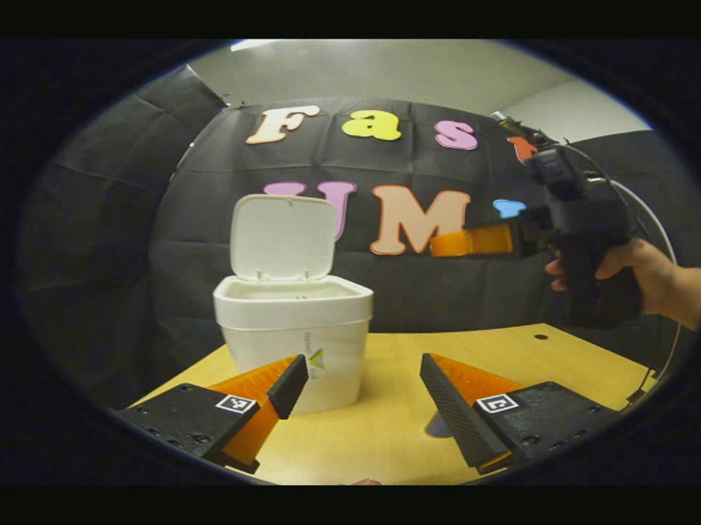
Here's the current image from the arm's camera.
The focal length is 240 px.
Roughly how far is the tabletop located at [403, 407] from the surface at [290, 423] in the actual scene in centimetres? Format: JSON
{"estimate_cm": 20.8}
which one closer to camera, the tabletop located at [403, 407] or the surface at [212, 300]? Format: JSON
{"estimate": "tabletop located at [403, 407]"}
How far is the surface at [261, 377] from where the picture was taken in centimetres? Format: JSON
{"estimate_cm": 10.4}
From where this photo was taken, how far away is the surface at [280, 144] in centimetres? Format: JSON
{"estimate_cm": 72.6}
